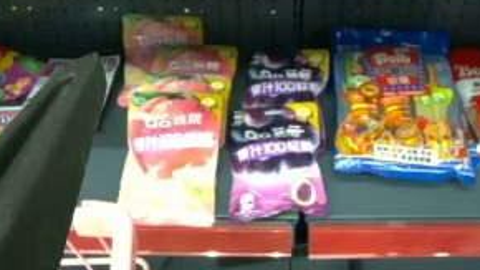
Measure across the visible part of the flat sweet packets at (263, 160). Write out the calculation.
Actual span: about 9.8 cm
Edges: (231, 162), (316, 158)
Apparent span = sqrt((316 - 231)^2 + (162 - 158)^2) = 85 px
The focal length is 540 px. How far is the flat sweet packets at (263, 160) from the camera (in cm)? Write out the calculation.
Distance = focal length * actual span / apparent span = 540 * 9.8 / 85 = 62.3 cm
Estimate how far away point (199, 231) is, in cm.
58.8
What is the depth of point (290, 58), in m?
0.735
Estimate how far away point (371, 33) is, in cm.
74.0
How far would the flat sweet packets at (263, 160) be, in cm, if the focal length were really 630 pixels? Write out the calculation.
Distance = focal length * actual span / apparent span = 630 * 9.8 / 85 = 72.6 cm
